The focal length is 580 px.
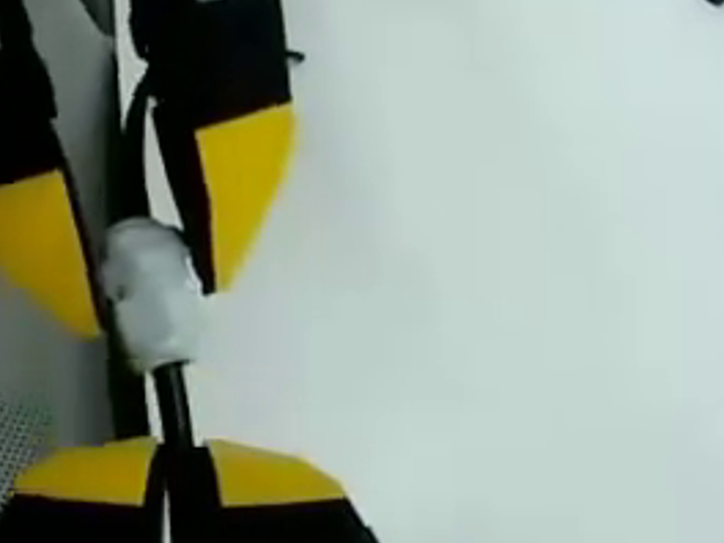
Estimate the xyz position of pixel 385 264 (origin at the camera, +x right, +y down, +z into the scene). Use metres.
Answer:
(0.012, -0.003, 0.299)

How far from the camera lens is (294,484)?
0.093m

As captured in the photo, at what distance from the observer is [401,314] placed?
29.0 cm

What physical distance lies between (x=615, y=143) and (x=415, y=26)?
0.581 feet

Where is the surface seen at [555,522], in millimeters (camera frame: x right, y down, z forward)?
(106, 128, 268)

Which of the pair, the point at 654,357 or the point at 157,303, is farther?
the point at 654,357

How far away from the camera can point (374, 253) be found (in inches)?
11.80

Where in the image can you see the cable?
(176, 404)

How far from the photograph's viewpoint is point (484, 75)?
39.4 cm

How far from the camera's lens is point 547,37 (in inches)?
17.58

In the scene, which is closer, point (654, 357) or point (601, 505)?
point (601, 505)

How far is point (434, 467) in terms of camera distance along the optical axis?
0.261m

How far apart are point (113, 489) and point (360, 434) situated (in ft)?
0.601

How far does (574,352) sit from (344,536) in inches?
10.43

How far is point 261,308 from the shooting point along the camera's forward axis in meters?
0.268

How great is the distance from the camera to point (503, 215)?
33.9 centimetres

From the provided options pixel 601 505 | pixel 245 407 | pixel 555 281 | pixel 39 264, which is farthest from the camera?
pixel 555 281
